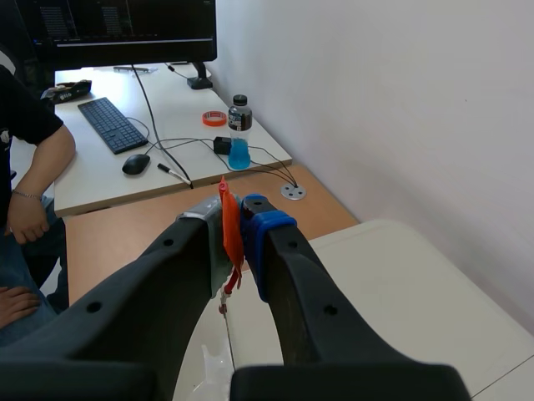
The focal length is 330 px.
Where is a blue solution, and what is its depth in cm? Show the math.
Position in the image: (239, 158)
Edges: (239, 139), (239, 169)
Apparent size = 169 - 139 = 30 px
Actual size: about 9.2 cm
Distance from the camera = focal length * actual size / apparent size = 330 * 9.2 / 30 = 101.2 cm
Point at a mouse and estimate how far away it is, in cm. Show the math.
Position in the image: (136, 163)
Edges: (126, 173), (145, 154)
Apparent size = sqrt((145 - 126)^2 + (173 - 154)^2) = 27 px
Actual size: about 8.3 cm
Distance from the camera = focal length * actual size / apparent size = 330 * 8.3 / 27 = 101.4 cm
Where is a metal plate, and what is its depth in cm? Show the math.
Position in the image: (292, 192)
Edges: (281, 189), (305, 195)
Apparent size = sqrt((305 - 281)^2 + (195 - 189)^2) = 25 px
Actual size: about 7.1 cm
Distance from the camera = focal length * actual size / apparent size = 330 * 7.1 / 25 = 93.7 cm
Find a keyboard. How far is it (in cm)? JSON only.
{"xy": [112, 125], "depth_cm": 111.9}
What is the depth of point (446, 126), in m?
0.600
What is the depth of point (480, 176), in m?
0.567
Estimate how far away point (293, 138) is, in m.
1.090
